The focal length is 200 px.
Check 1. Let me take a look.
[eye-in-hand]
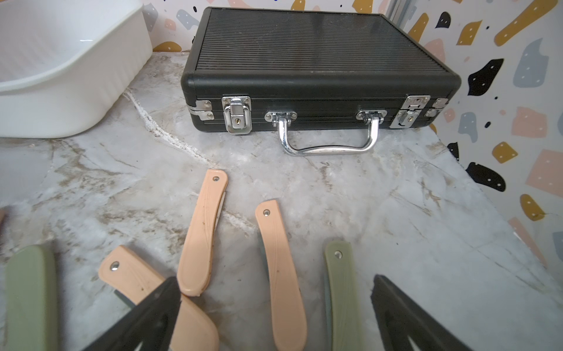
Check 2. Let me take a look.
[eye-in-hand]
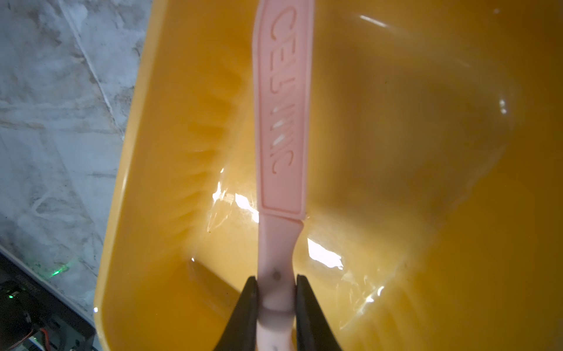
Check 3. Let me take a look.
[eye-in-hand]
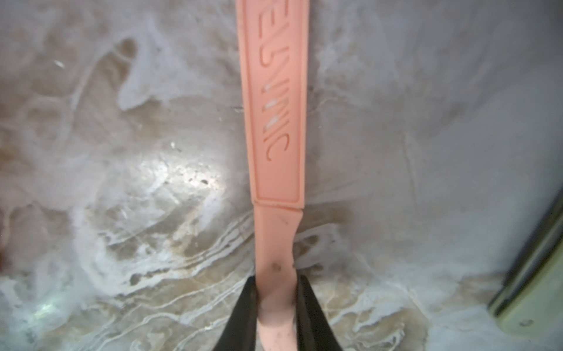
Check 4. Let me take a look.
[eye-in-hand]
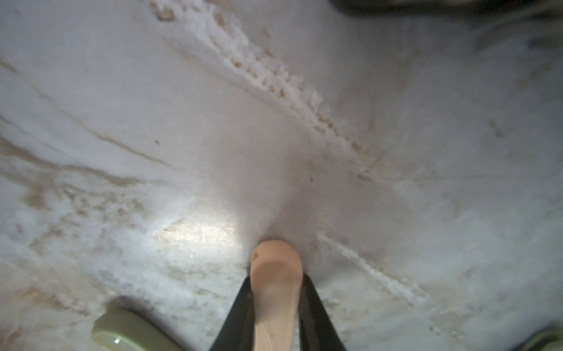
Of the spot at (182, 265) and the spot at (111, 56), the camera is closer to the spot at (111, 56).
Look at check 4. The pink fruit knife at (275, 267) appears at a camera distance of 8.1 cm.
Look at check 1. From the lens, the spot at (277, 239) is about 15.5 cm away.
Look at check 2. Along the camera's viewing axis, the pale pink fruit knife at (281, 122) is 7.0 cm out.
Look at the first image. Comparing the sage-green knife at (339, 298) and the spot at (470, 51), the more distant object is the spot at (470, 51).
